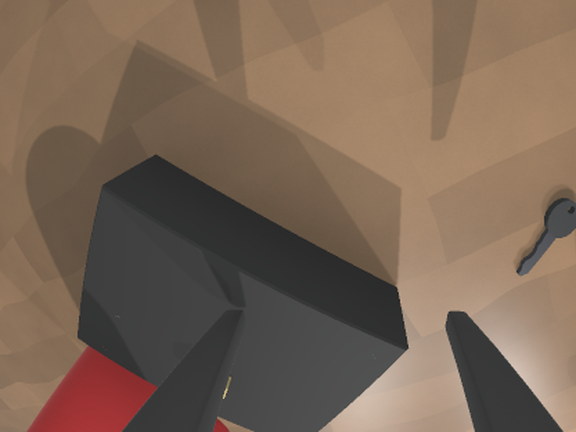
Input: Which is nearer to the camera, would you say: the spot at [67, 215] or the box at pixel [233, 261]?
Output: The box at pixel [233, 261] is in front.
Input: Looking at this photo, would you say the spot at [511, 323] is nearer to the camera than the mug at pixel [99, 421]? Write 1 for yes and 0 for no.
Output: 0
Input: Depth-wise, which is further back, the spot at [9, 240] or the key at pixel [554, 229]?
Output: Probably the spot at [9, 240].
Input: hey which is further back, the spot at [281, 209] or the spot at [277, 17]
Output: The spot at [281, 209] is the more distant one.
Input: Please verify whether the lens is less than 0.27 m from the spot at [310, 211]. Write 1 for yes and 0 for no.
Output: 1
Input: distance camera the spot at [202, 225]
Output: Roughly 0.122 m.
Input: Give an estimate of the distance between the box at pixel [233, 261] and the key at pixel [554, 229].
Output: About 0.133 m apart.
Input: What is the Euclidean distance between the mug at pixel [99, 421] and the spot at [202, 225]?
Output: Estimated: 0.104 m.
